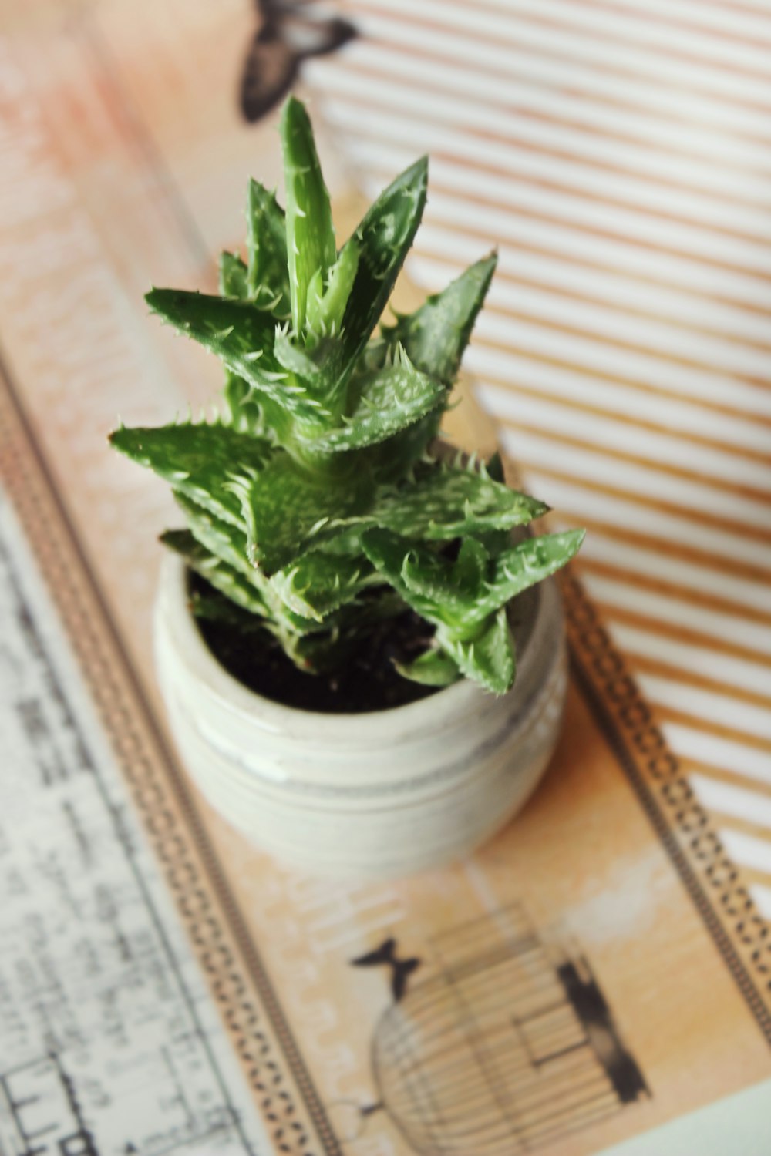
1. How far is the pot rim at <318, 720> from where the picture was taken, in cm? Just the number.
31.9
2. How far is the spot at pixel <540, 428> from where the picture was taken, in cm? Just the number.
44.0
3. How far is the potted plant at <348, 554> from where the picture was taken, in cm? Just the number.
31.2
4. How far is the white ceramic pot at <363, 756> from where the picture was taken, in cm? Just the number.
31.9
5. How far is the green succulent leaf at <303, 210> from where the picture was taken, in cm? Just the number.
28.1
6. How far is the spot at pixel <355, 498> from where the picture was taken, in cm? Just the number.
31.3
